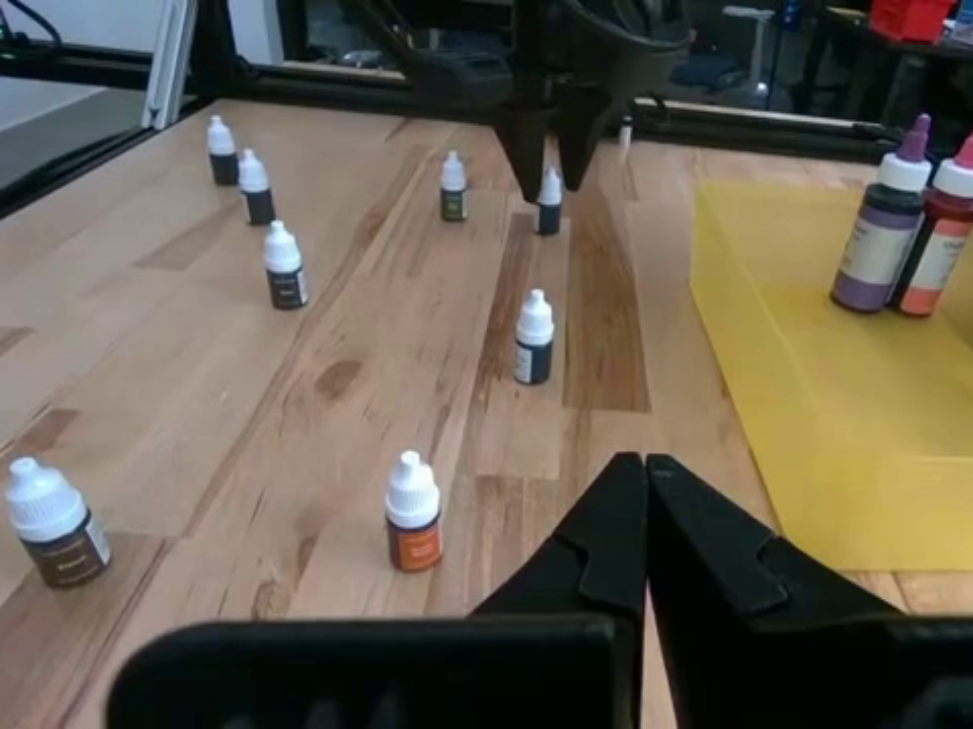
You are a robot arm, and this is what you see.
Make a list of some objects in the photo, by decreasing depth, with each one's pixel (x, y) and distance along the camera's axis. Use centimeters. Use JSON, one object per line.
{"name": "small white-capped dropper bottle", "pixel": [223, 163], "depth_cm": 49.5}
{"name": "small white-capped dropper bottle", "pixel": [453, 193], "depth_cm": 48.1}
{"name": "small white-capped dropper bottle", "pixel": [254, 181], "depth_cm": 43.3}
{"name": "purple paint bottle", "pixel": [890, 211], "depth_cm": 39.7}
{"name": "small white-capped dropper bottle", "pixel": [282, 258], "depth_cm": 35.6}
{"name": "small white-capped dropper bottle", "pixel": [536, 329], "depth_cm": 32.1}
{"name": "small white-capped dropper bottle", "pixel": [412, 499], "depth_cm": 22.5}
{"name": "small white-capped dropper bottle", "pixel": [51, 519], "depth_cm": 21.0}

